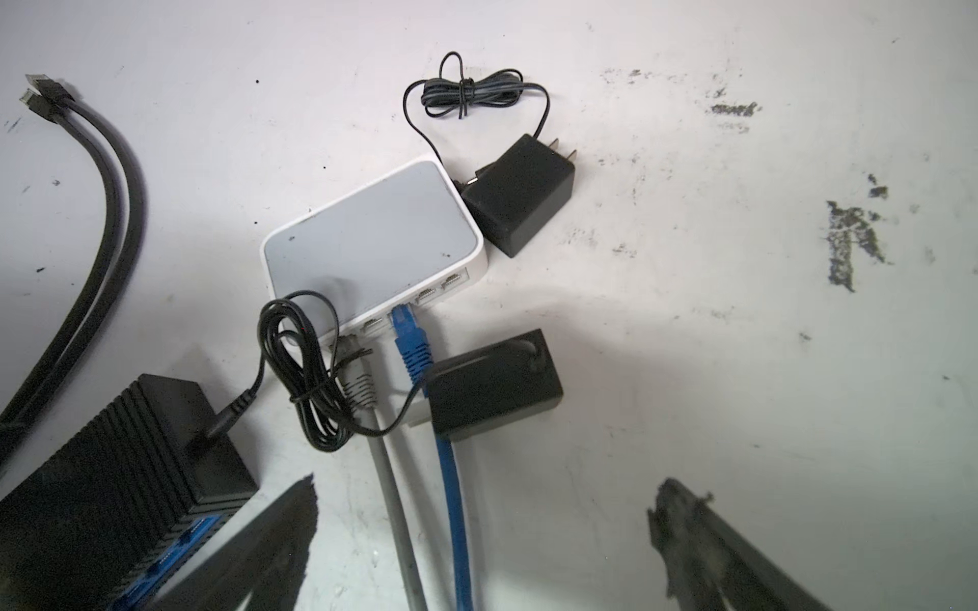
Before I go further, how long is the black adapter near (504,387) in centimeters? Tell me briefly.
4.8cm or so.
